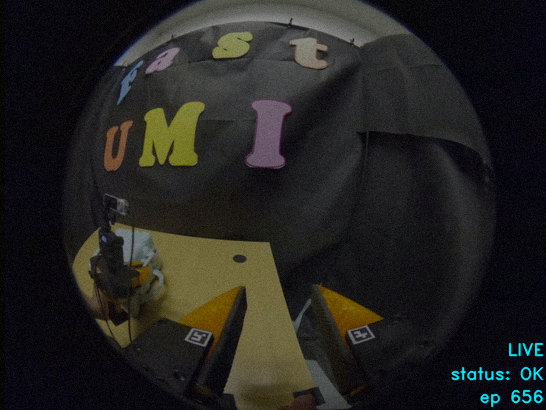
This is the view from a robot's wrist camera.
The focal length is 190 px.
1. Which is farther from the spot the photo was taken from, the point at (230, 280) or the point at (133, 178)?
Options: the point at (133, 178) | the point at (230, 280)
the point at (133, 178)
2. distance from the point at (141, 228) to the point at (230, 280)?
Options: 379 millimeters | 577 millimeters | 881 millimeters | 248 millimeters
577 millimeters
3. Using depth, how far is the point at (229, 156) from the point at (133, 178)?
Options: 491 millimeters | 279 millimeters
491 millimeters
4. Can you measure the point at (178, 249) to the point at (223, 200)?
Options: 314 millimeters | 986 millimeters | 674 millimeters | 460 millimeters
314 millimeters
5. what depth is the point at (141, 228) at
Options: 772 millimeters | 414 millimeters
772 millimeters
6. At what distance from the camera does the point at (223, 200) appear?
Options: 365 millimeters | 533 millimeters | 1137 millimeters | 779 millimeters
779 millimeters
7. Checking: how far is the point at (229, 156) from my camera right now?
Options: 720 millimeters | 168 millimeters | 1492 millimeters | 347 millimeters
720 millimeters
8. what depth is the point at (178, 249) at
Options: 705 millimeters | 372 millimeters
705 millimeters
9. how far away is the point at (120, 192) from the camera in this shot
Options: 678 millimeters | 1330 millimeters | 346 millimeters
678 millimeters
